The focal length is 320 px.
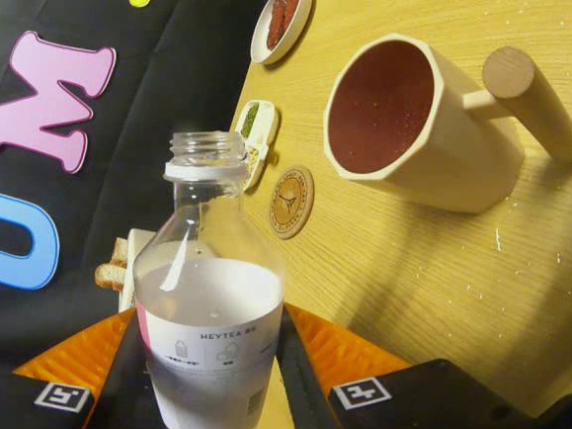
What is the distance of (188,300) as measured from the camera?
0.341 ft

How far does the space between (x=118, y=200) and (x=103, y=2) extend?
0.597 meters

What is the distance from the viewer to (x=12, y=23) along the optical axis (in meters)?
0.451

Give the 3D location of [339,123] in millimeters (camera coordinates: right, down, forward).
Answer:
(28, -50, 152)

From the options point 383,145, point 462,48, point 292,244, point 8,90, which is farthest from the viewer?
point 8,90

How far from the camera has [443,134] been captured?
0.321 ft

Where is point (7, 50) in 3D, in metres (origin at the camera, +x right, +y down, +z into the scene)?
(-0.668, -0.454, 0.471)

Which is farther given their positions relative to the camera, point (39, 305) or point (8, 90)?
point (39, 305)

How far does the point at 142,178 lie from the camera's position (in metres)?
0.697

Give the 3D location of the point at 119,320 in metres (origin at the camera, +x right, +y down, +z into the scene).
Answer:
(-0.070, 0.057, 0.123)

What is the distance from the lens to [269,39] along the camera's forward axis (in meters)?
0.545

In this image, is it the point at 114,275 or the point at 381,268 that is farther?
the point at 114,275

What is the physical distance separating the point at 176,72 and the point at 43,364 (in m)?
0.769

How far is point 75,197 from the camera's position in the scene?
2.092 feet

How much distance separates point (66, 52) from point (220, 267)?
0.796 meters

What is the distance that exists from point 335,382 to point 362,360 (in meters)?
0.017

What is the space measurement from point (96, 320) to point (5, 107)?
0.685 metres

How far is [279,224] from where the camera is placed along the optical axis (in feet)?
1.177

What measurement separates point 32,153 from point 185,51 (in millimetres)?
477

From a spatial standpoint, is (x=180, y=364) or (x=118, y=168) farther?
(x=118, y=168)

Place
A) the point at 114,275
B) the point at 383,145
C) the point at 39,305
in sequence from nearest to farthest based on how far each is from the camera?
the point at 383,145
the point at 114,275
the point at 39,305

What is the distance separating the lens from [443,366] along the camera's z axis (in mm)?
85

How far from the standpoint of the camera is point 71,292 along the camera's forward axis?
0.679 meters
